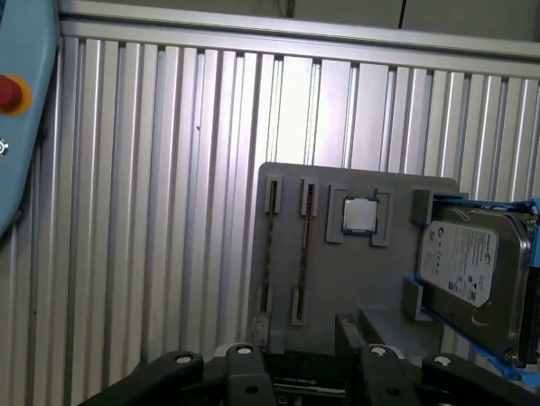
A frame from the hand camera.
Operator: Could you check which is nearer to the camera, the pendant at (16,146) or the drive at (466,271)? Reply in plain English.
Robot: It's the drive.
Operator: Of the spot at (480,203) and the spot at (253,66), which has the smaller depth? Reply in plain English.
Robot: The spot at (480,203).
Operator: The drive at (466,271) is how far from the ram at (303,254)? Answer in m. Reply in plain English.
Robot: Straight line: 0.148 metres.
Operator: Give me the depth of the CPU at (358,215). Answer in m. Reply in plain English.
Robot: That's 0.352 metres.
Operator: how far away is the spot at (7,162) from the camera in this shot
Answer in m. Reply in plain English.
Robot: Somewhere near 0.337 metres.
Operator: what is distance of the ram at (303,254) to the camera
Answer in m. Reply in plain English.
Robot: Close to 0.360 metres.
Operator: Depth to the spot at (476,212), please. Answer in m. Reply in plain English.
Robot: Depth: 0.272 metres.
Operator: Please give distance of the CPU at (358,215) from the pendant at (16,146). Answer in m. Reply in plain English.
Robot: roughly 0.331 metres
